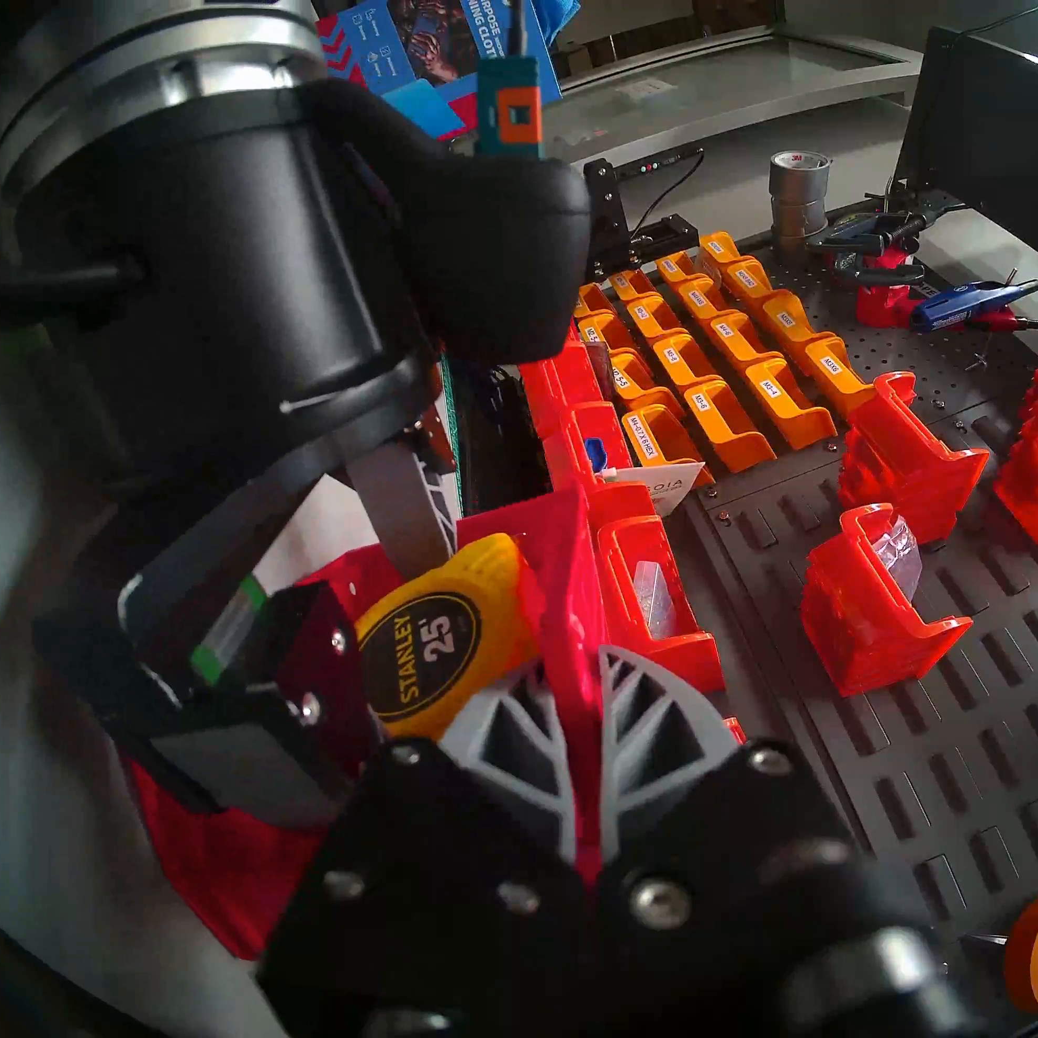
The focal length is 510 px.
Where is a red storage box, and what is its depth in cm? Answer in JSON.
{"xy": [895, 463], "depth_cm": 39.0}
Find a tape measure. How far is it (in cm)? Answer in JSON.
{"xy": [449, 632], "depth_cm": 14.4}
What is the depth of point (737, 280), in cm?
67.4
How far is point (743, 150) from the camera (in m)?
1.279
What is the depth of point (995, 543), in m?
0.466
